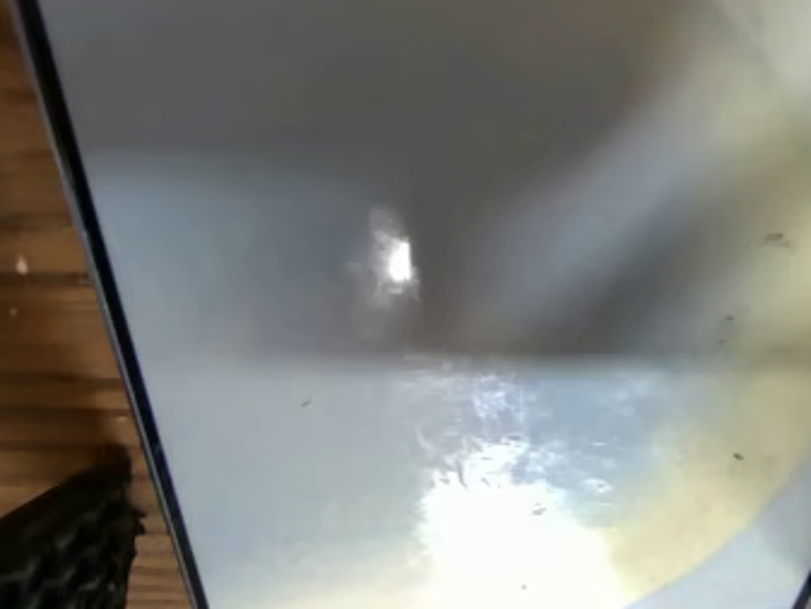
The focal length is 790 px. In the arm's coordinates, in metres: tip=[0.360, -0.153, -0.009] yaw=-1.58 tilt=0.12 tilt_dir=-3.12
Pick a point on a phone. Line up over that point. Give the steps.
Phone: at (552, 87)
Where the gripper would land: (437, 512)
Offset right in the picture ~ 0.009 m
Offset up in the picture ~ 0.055 m
Picture right, in the arm's axes = (cos(yaw), sin(yaw)) = (cos(-1.58), sin(-1.58)) = (-0.009, -1.000)
Picture up, in the arm's axes = (-sin(yaw), cos(yaw)) = (1.000, -0.009)
Move = offset right * picture right + offset up * picture up = 0.009 * (-0.009, -1.000) + 0.055 * (1.000, -0.009) = (0.055, -0.009) m
New position = tip + move = (0.360, -0.153) + (0.055, -0.009) = (0.415, -0.162) m
Distance to move = sqrt(0.055**2 + (-0.009)**2) = 0.056 m
Lined up already (within 0.02 m)? 0.056 >= 0.02, so no
